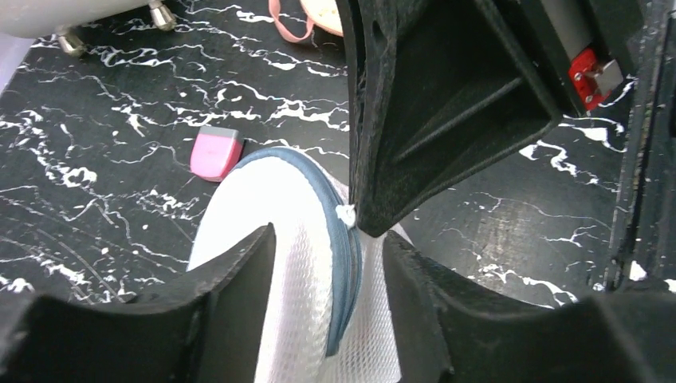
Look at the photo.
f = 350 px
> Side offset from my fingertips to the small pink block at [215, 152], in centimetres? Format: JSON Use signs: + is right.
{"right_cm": -11.4}
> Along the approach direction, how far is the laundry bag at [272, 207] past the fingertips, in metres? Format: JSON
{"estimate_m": 0.026}
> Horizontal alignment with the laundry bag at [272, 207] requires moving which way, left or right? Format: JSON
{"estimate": "left"}
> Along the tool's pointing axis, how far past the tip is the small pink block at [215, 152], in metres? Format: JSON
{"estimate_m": 0.167}
